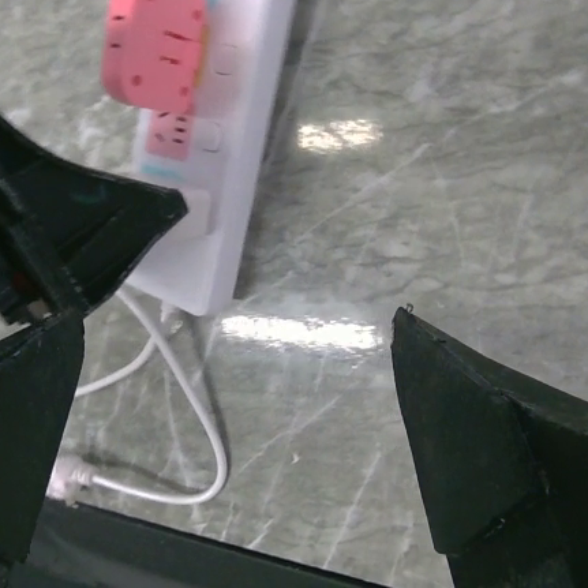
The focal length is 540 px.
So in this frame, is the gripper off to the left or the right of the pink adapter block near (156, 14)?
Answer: Right
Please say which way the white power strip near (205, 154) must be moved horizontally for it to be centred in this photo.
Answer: Right
